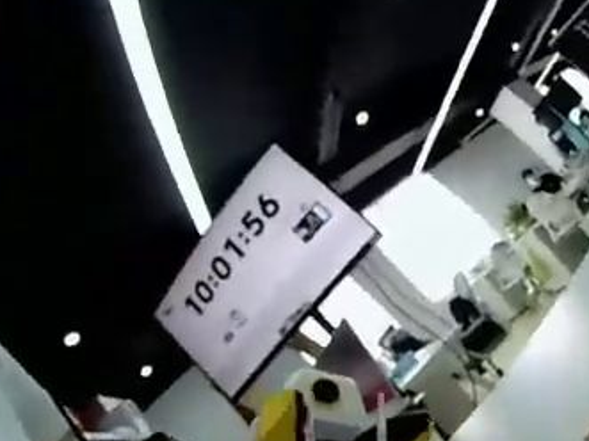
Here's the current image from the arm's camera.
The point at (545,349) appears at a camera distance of 57.9 cm.
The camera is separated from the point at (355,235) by 85.5 cm.
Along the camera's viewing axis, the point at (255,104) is 302.5 cm out.
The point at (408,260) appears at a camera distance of 517.8 cm.
